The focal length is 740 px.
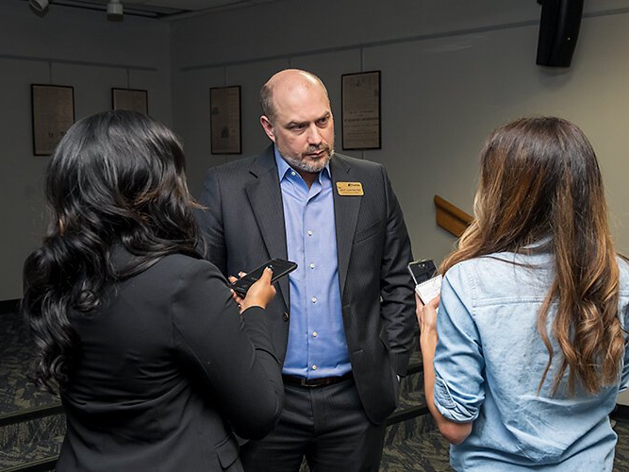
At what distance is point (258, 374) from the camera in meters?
1.31

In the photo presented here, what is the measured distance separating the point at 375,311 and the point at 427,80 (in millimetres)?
3620

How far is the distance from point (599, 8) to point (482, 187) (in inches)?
146

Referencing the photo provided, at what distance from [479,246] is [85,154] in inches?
28.4

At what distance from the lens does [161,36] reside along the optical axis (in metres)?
7.47

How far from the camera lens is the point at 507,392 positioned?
1.33 metres

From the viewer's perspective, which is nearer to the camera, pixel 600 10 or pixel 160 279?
pixel 160 279

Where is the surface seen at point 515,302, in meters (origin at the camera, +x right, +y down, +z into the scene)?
(0.36, 0.12, 1.32)

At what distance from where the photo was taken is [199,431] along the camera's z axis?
4.31 ft

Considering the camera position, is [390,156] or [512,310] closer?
[512,310]

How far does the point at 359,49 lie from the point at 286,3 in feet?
3.04

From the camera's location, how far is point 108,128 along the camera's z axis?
127 cm

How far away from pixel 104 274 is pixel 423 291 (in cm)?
65

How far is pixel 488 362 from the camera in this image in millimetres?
1334

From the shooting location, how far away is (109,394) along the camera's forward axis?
4.14ft

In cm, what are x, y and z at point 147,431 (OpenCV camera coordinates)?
(-29, 34, 128)

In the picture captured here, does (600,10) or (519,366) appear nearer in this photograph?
(519,366)

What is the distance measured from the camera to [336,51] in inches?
239

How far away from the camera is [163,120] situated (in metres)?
7.58

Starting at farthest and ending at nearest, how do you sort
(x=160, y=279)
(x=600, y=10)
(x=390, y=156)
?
(x=390, y=156)
(x=600, y=10)
(x=160, y=279)

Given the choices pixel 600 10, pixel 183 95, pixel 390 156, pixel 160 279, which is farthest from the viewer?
pixel 183 95

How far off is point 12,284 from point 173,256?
5.78 m

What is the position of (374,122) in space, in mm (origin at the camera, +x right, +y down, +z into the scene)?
(477, -899, 5860)
